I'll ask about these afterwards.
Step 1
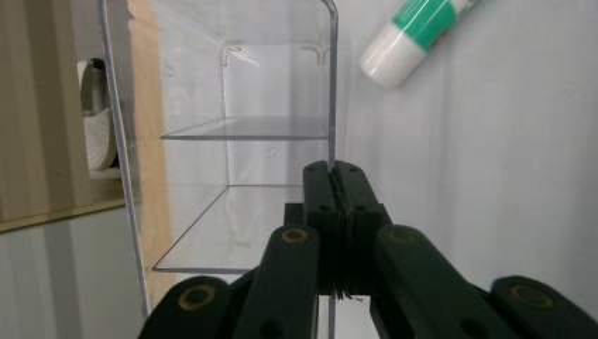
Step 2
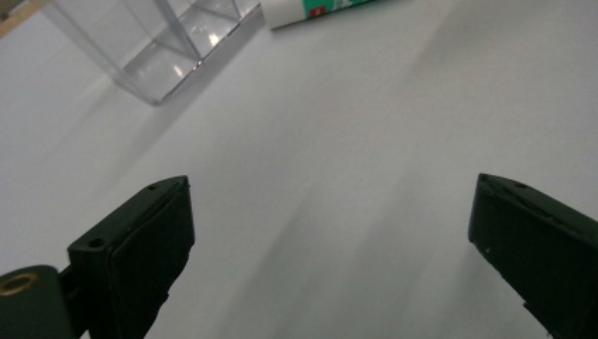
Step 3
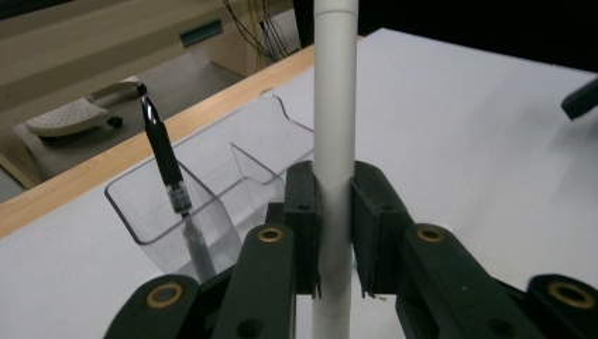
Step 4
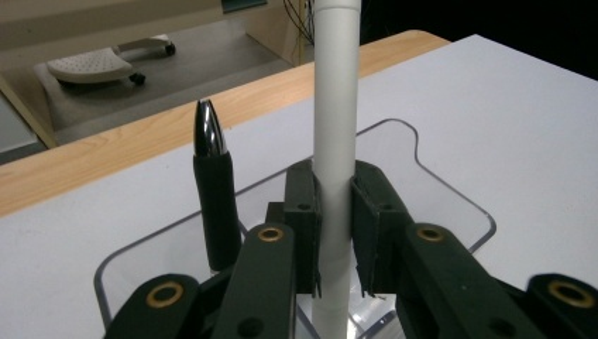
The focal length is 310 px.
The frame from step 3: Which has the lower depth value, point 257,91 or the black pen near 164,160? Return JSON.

{"value": "black pen near 164,160"}

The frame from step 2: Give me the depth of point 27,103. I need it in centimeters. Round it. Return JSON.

{"value_cm": 23}

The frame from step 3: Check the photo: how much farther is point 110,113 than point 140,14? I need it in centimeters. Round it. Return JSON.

{"value_cm": 35}

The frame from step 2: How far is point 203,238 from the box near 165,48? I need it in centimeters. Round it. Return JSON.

{"value_cm": 15}

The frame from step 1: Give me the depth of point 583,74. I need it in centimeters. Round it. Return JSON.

{"value_cm": 13}

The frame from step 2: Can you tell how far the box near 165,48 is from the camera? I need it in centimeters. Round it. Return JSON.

{"value_cm": 22}

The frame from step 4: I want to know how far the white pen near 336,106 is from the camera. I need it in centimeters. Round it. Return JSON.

{"value_cm": 9}

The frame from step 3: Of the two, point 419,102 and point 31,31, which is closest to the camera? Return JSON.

{"value": "point 419,102"}

